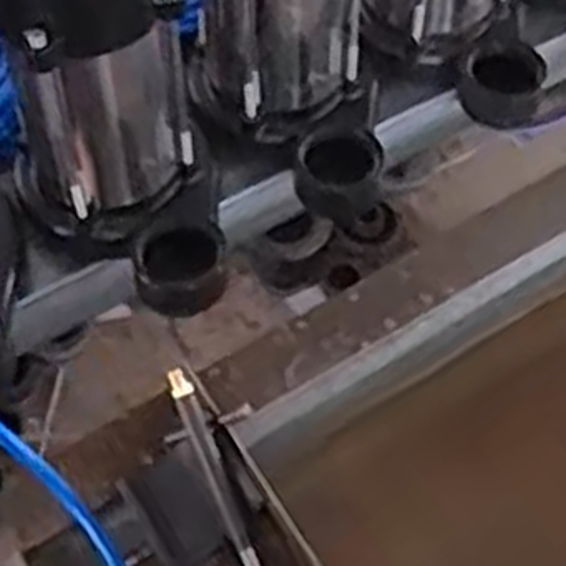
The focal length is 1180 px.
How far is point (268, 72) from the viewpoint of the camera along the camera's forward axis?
75.5 centimetres

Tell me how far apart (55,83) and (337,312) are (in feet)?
0.726

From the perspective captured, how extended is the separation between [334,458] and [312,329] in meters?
0.159

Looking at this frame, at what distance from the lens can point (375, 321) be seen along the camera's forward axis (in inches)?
28.68

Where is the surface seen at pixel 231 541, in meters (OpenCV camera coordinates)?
(-0.027, 0.133, 0.638)

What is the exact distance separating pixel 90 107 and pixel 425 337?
0.835 ft

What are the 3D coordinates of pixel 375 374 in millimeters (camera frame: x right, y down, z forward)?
(58, 55, 749)

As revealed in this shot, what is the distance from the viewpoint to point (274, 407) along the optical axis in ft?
2.320

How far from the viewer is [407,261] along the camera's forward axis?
746 mm

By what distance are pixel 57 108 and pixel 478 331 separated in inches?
13.02

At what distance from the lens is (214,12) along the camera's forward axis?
29.94 inches

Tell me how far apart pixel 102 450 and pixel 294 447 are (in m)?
0.130

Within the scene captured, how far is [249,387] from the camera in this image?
2.309 ft

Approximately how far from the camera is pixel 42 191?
75.3cm

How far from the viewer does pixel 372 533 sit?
0.845m

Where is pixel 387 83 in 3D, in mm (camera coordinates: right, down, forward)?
(72, -137, 807)

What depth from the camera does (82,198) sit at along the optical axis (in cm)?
70.0
